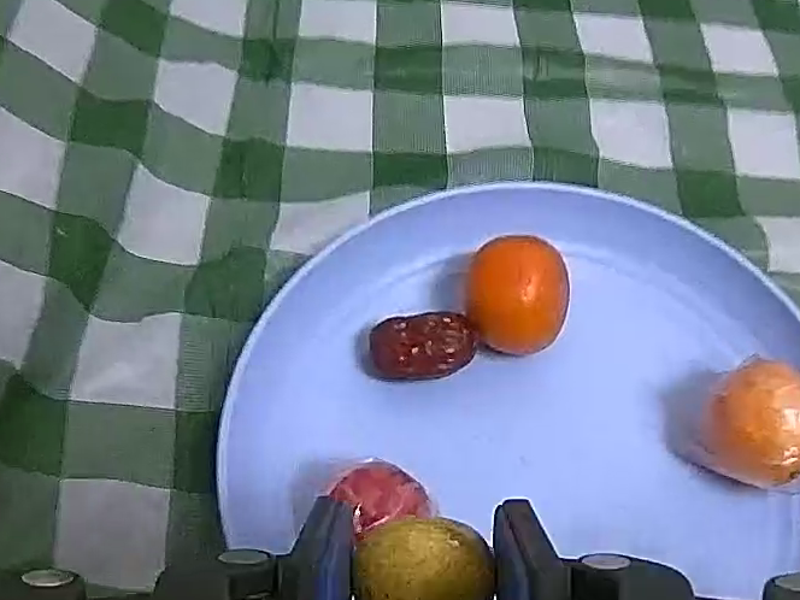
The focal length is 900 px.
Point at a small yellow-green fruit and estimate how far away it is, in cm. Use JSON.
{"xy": [424, 577], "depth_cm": 12.3}
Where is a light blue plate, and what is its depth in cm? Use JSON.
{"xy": [571, 430], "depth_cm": 27.7}
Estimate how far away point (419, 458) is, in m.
0.269
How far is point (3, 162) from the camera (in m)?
0.257
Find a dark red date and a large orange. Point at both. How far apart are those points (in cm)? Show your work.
Dark red date: pixel (424, 342), depth ~ 27.2 cm
Large orange: pixel (517, 277), depth ~ 27.2 cm
Offset across the image ~ 3.4 cm
Depth offset = 27.2 - 27.2 = 0.0 cm
Distance = sqrt(offset across the image**2 + depth offset**2) = sqrt(3.4**2 + 0.0**2) = 3.4 cm
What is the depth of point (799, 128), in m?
0.364
